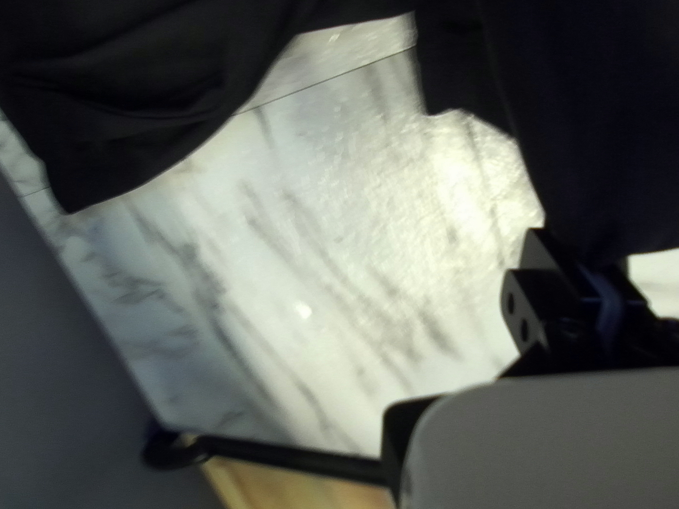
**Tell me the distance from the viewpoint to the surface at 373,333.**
37.1 cm

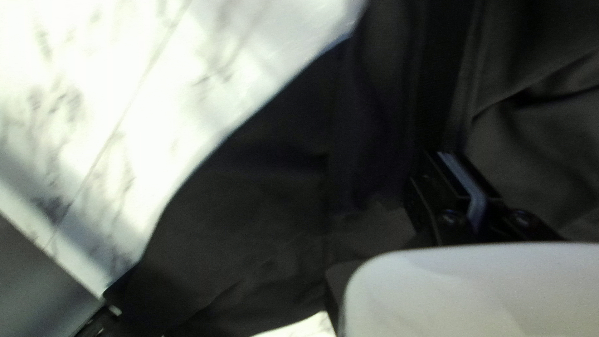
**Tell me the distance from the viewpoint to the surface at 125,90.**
30.4 cm

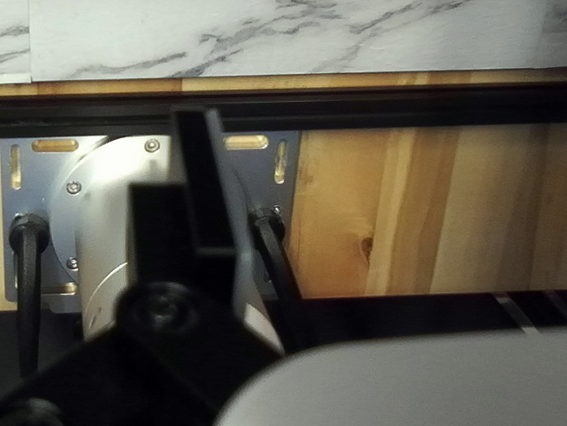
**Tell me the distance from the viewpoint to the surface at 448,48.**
57.6 cm

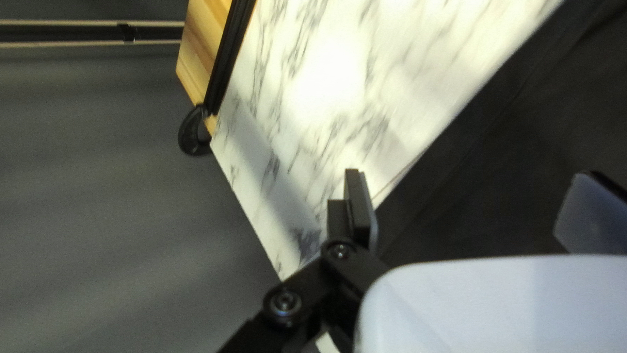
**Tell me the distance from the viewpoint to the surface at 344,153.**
38.6 cm

